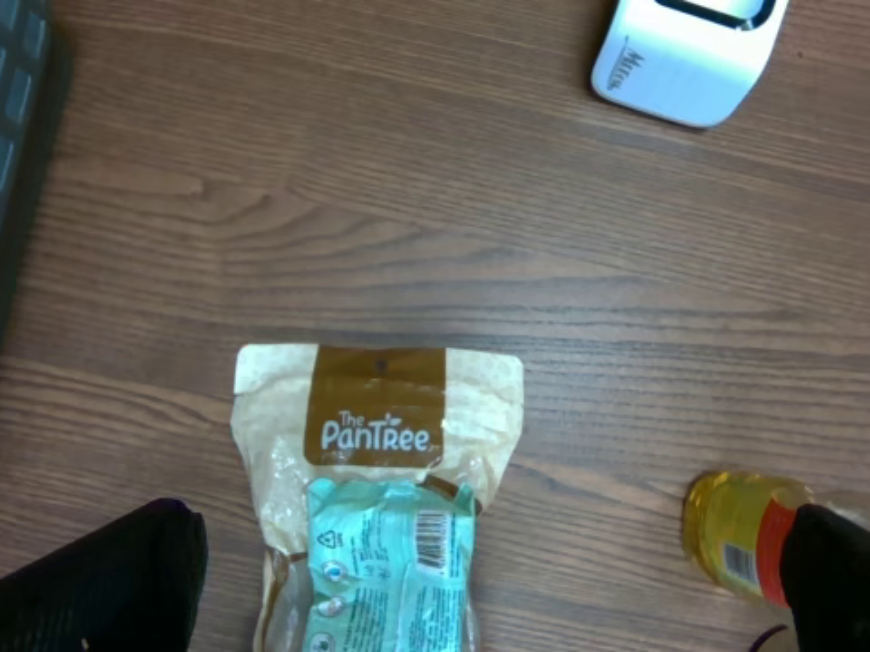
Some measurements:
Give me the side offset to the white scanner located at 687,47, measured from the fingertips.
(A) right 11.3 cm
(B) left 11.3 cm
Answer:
(A)
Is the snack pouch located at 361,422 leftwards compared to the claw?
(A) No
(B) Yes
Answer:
(B)
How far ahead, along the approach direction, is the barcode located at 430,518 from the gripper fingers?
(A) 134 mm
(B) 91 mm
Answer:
(A)
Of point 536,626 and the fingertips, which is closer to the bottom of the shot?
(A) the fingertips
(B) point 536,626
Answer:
(B)
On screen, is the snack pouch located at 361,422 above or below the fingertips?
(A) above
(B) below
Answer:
(A)
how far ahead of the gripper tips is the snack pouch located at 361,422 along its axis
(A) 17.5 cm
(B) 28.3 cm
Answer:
(A)
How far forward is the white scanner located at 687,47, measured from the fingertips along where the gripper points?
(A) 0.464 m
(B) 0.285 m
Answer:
(B)
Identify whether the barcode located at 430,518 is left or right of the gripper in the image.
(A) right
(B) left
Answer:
(B)
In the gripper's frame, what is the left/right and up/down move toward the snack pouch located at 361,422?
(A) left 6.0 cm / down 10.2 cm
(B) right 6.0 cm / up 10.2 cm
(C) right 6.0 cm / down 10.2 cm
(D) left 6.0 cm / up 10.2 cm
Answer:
(A)
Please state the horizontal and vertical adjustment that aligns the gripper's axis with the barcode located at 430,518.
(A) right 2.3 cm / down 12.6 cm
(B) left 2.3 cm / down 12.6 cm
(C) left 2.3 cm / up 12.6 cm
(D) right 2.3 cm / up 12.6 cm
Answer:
(B)
